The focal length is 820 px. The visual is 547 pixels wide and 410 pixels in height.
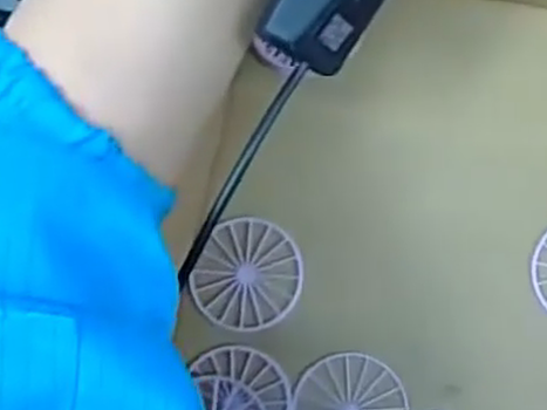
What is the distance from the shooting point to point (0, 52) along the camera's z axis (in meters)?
0.26

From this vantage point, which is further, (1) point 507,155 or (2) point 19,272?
(1) point 507,155

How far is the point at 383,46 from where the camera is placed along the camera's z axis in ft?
1.22

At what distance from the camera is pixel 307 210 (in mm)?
372

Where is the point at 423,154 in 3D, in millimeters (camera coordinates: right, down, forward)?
(68, -23, 366)

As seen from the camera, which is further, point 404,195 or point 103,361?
point 404,195

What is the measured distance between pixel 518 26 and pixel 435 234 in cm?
10.7

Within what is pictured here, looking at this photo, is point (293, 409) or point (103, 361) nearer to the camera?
point (103, 361)

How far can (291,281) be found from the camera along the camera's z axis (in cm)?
36.9

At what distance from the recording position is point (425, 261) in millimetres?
359

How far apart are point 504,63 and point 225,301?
6.60 inches

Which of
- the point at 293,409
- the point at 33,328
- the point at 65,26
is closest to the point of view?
the point at 33,328

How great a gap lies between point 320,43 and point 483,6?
136 mm

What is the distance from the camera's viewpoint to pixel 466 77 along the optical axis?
36.8cm

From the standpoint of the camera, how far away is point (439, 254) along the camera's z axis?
35.8 cm

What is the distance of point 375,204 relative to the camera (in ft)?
1.20

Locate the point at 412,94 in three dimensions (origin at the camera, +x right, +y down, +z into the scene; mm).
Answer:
(64, -51, 369)

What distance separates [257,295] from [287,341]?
2.5 cm

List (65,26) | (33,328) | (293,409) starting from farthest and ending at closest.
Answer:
(293,409), (65,26), (33,328)

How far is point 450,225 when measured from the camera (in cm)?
35.9

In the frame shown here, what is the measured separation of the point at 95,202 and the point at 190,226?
144mm

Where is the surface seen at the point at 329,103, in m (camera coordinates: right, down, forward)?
(0.026, -0.046, 0.373)

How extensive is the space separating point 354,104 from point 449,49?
0.168ft
